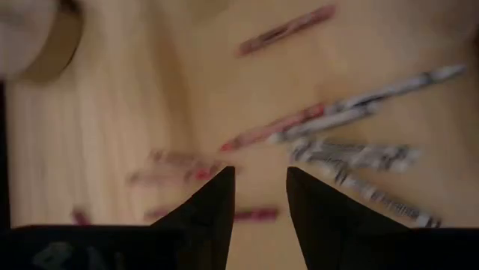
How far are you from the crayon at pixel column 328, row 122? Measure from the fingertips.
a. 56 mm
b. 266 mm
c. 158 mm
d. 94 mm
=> d
